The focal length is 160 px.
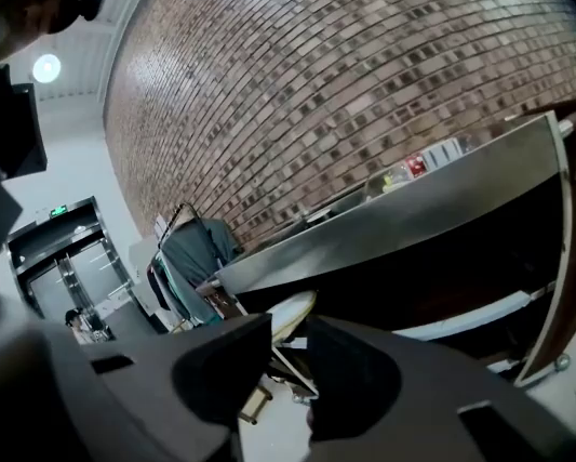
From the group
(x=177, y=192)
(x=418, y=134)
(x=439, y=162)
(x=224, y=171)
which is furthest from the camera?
(x=177, y=192)

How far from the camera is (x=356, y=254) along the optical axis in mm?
226

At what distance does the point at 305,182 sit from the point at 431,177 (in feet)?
2.035

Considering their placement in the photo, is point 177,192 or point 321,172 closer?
point 321,172

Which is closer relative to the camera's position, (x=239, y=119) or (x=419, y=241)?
(x=419, y=241)

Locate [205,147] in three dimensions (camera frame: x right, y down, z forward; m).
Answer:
(-0.533, -0.539, 0.932)

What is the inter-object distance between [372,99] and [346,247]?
63.5 cm

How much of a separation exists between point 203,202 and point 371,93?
1198 mm

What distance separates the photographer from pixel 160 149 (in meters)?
1.185

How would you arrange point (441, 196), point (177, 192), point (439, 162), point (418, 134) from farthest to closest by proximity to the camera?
point (177, 192) > point (418, 134) > point (439, 162) > point (441, 196)

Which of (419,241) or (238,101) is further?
(238,101)

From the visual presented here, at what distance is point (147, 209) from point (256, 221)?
1.874 meters

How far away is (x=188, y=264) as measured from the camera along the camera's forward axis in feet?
2.795

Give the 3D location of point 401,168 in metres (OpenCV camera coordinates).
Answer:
(0.383, -0.214, 0.465)

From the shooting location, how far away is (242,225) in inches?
40.69

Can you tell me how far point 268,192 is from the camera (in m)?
0.848

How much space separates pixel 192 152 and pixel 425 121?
1320 mm

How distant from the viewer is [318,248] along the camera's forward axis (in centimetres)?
25.1

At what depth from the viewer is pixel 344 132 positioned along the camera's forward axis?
1.907ft

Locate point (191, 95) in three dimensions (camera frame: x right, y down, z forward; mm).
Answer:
(-652, -909, 824)

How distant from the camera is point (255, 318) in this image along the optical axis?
88 mm

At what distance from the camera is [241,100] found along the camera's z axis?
70.6 cm

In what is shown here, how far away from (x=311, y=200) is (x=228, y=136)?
1.964 feet
